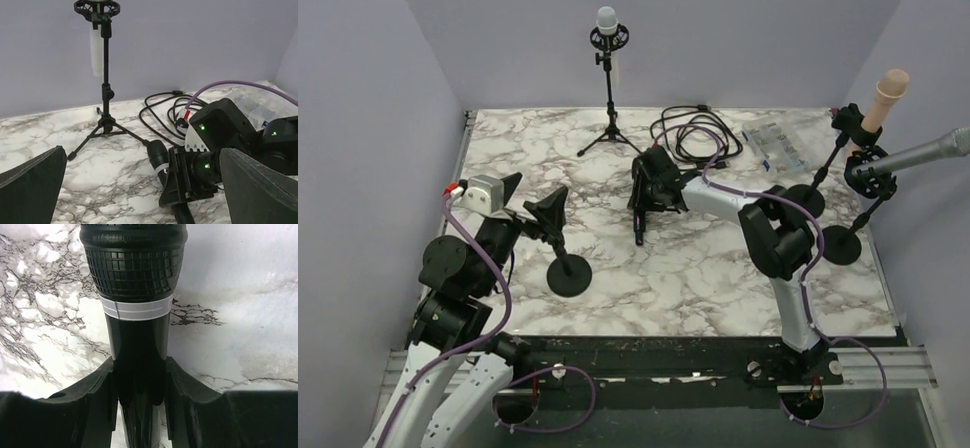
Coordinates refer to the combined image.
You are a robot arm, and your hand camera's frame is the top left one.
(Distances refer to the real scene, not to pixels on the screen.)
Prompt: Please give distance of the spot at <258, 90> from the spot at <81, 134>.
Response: Straight line: 63.5cm.

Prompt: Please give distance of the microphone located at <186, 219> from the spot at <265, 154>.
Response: Straight line: 20.8cm.

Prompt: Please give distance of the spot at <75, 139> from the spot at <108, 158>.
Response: Straight line: 10.6cm.

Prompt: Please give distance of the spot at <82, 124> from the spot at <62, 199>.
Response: Straight line: 23.3cm.

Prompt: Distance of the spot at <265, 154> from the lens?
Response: The spot at <265, 154> sits about 37.0cm away.

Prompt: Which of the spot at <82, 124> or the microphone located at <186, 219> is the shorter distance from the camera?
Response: The microphone located at <186, 219> is closer to the camera.

